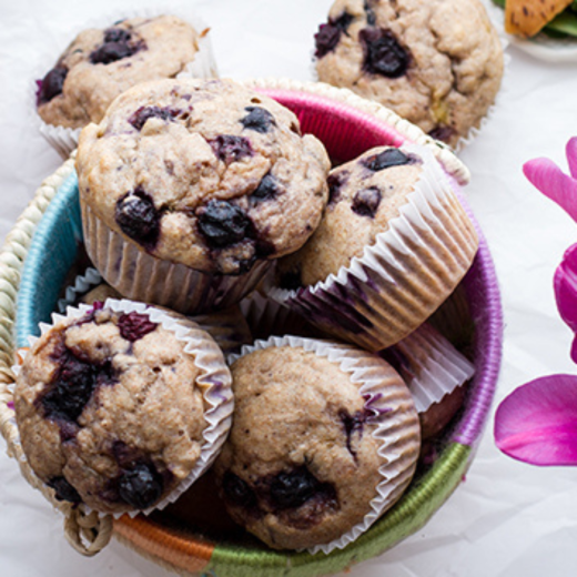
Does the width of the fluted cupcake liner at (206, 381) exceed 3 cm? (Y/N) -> Y
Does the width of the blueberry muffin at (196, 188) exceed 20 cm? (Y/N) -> N
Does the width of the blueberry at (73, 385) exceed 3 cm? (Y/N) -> N
